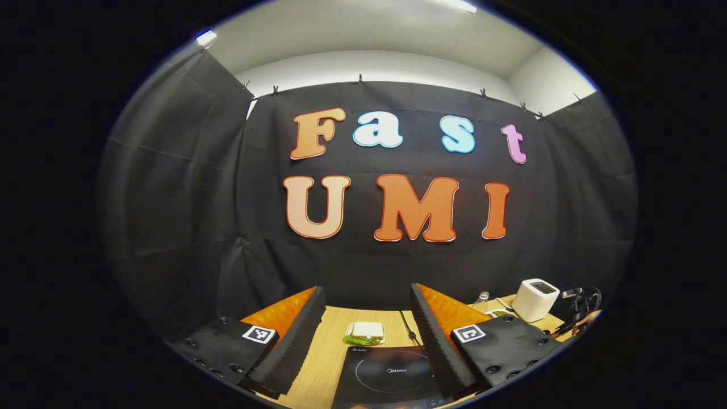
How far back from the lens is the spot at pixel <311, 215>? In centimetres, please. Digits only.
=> 74.4
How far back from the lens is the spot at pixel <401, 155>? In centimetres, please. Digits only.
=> 70.4
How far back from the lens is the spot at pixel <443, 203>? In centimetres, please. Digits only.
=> 67.1
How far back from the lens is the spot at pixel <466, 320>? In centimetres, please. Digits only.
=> 7.4
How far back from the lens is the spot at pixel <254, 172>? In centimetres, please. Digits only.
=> 76.8
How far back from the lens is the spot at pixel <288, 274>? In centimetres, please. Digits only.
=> 75.9
